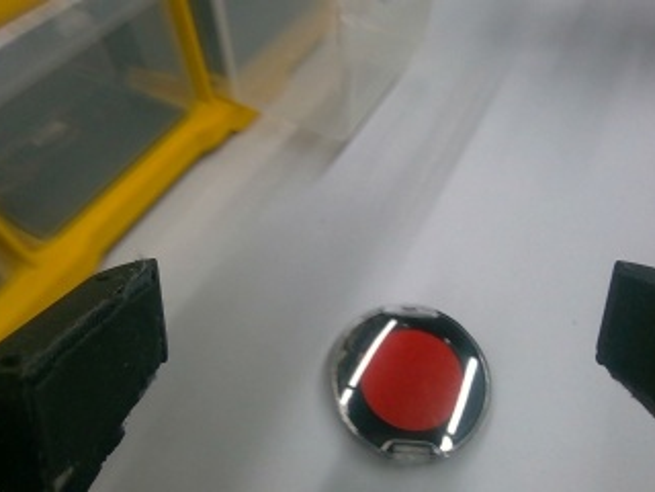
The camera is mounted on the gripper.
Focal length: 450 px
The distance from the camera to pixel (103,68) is 7.4 inches.
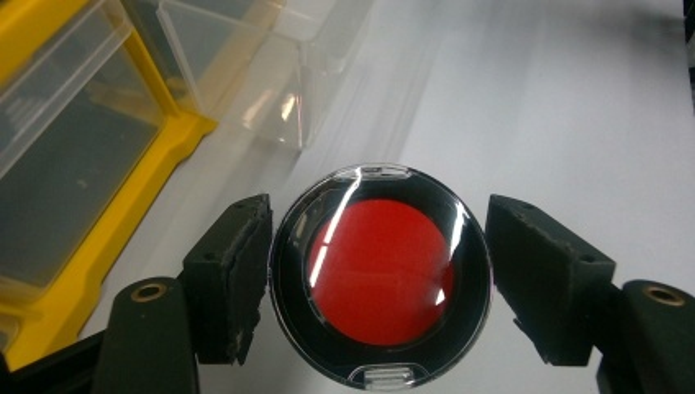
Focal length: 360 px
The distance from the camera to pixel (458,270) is 3.3 inches.
